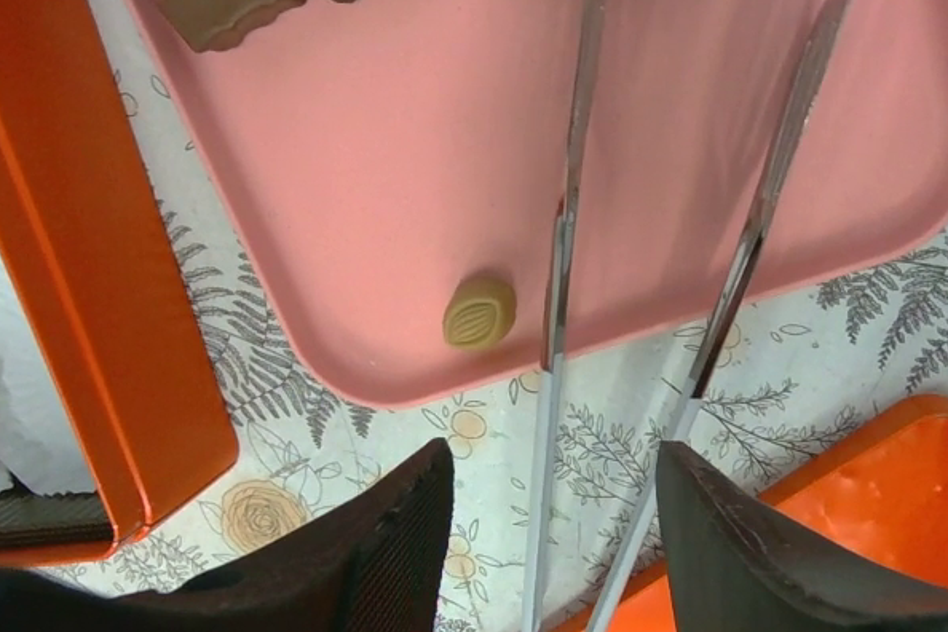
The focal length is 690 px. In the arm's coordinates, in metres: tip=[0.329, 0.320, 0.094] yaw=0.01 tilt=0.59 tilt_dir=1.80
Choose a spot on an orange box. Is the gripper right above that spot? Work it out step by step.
Orange box: pixel (5, 42)
Where the gripper would land: (593, 355)
Error right in the picture: about -0.159 m
Error up in the picture: about 0.093 m
Picture right, in the arm's axes = (cos(yaw), sin(yaw)) = (cos(0.01), sin(0.01)) = (1.000, 0.010)
Picture up, in the arm's axes = (-sin(yaw), cos(yaw)) = (-0.010, 1.000)
Move = error right * picture right + error up * picture up = -0.159 * (1.000, 0.010) + 0.093 * (-0.010, 1.000) = (-0.160, 0.091) m
Goal = tip + move = (0.329, 0.320) + (-0.160, 0.091) = (0.169, 0.411) m
Distance to move = sqrt((-0.160)^2 + 0.091^2) = 0.184 m
Lined up (within 0.02 m)? 0.184 >= 0.02, so no
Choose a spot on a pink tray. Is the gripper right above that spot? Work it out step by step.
Pink tray: pixel (377, 118)
Where the gripper would land: (593, 355)
Error right in the picture: about -0.069 m
Error up in the picture: about 0.073 m
Picture right, in the arm's axes = (cos(yaw), sin(yaw)) = (cos(0.01), sin(0.01)) = (1.000, 0.010)
Picture up, in the arm's axes = (-sin(yaw), cos(yaw)) = (-0.010, 1.000)
Move = error right * picture right + error up * picture up = -0.069 * (1.000, 0.010) + 0.073 * (-0.010, 1.000) = (-0.070, 0.072) m
Goal = tip + move = (0.329, 0.320) + (-0.070, 0.072) = (0.259, 0.392) m
Distance to move = sqrt((-0.070)^2 + 0.072^2) = 0.100 m
Lined up (within 0.02 m)? 0.100 >= 0.02, so no
